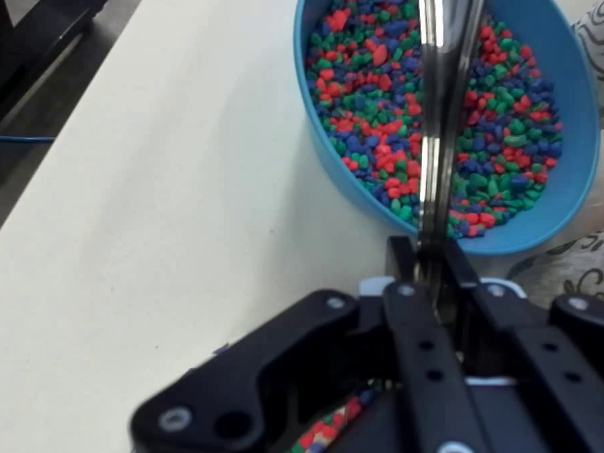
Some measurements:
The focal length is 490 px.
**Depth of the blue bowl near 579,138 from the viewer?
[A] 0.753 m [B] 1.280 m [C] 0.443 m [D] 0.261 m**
D

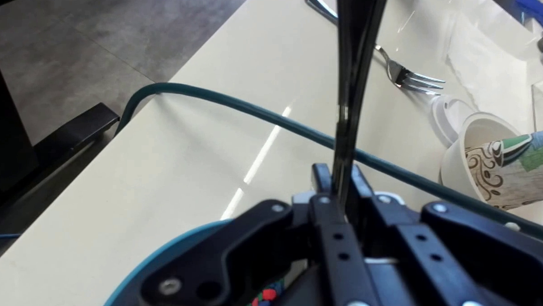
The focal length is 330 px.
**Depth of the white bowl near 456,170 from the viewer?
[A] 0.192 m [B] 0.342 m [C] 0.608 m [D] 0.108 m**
B

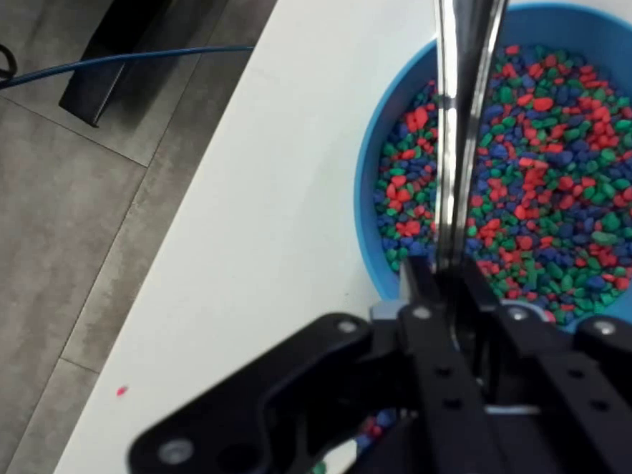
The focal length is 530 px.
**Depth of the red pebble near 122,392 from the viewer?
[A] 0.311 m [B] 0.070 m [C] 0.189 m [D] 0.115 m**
A

